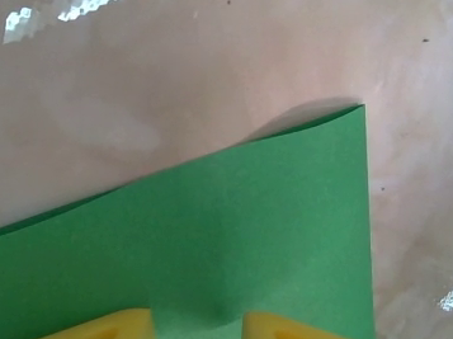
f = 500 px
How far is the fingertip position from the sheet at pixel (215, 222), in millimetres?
21 millimetres

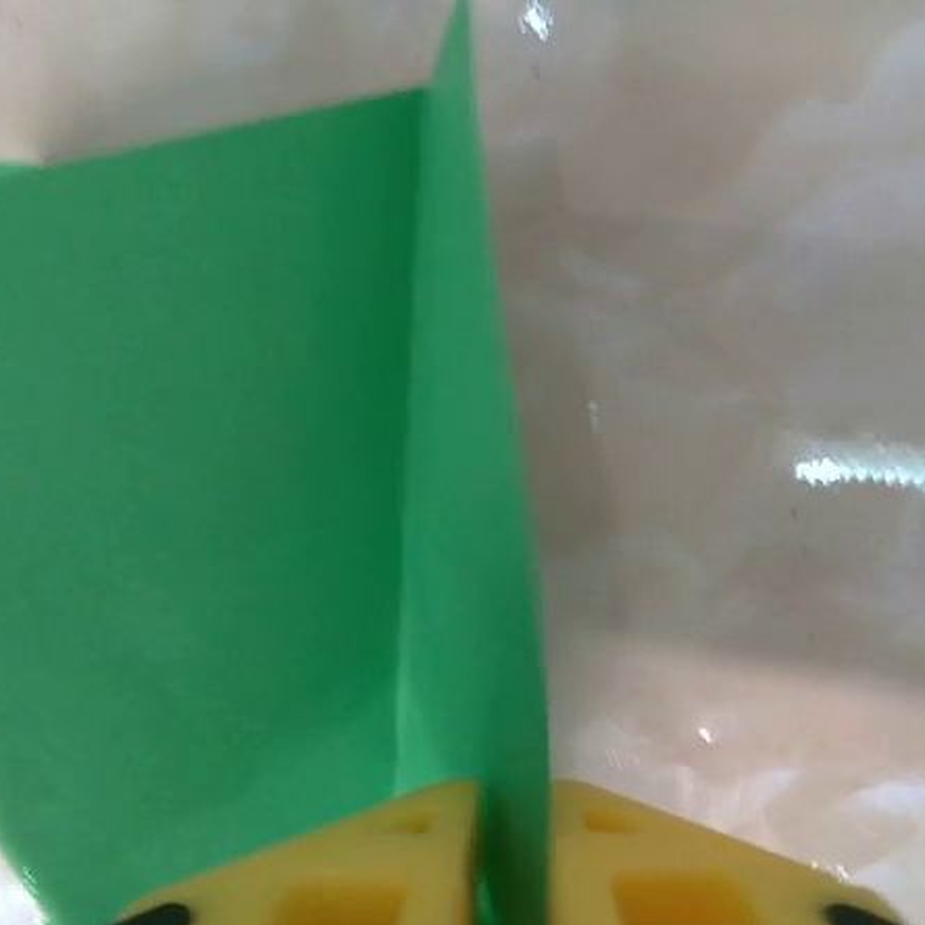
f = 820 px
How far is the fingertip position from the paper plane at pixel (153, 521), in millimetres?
55 millimetres

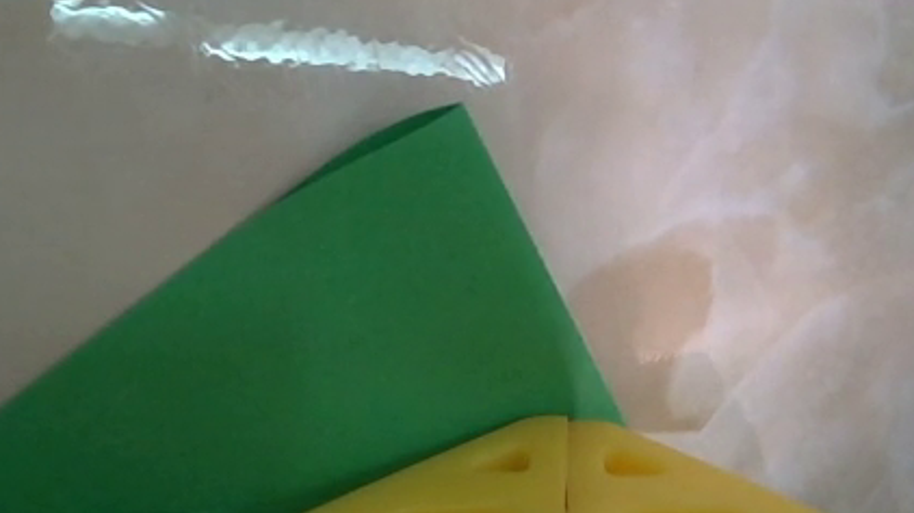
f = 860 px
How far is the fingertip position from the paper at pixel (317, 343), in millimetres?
36 millimetres

